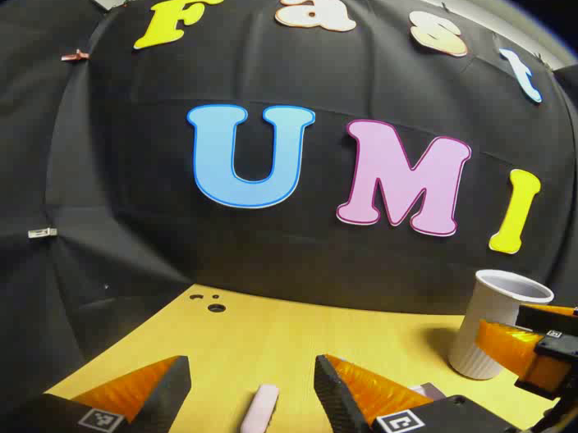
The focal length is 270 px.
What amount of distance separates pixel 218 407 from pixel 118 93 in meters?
1.02

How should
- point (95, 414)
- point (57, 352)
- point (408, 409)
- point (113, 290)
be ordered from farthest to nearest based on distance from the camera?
point (113, 290) → point (57, 352) → point (408, 409) → point (95, 414)

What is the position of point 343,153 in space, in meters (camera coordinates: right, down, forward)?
(0.152, -0.195, 0.690)

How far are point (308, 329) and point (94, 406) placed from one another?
636mm

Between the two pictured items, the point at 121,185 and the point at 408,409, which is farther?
the point at 121,185

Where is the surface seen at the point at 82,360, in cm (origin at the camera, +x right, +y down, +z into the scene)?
(-60.2, 48.0, 48.4)

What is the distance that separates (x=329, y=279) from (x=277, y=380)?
393 millimetres

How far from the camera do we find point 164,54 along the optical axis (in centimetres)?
65.6

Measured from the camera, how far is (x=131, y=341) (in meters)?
0.44

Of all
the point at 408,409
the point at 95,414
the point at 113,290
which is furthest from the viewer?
the point at 113,290

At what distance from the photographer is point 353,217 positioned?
71.1cm

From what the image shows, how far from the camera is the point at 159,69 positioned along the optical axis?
26.31 inches

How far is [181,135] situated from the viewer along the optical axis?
70.6 cm

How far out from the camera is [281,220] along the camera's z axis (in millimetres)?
735

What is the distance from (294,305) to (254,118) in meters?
0.64

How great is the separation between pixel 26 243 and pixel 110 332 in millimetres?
415

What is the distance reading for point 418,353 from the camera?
526mm

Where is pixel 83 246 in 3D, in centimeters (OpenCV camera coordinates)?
(-60.3, 8.6, 59.8)

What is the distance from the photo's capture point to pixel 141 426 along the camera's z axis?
0.05 m

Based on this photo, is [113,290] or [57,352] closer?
[57,352]

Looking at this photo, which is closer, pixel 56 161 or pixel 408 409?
pixel 408 409

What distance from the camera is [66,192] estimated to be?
55.9cm

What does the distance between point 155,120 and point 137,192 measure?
274 millimetres
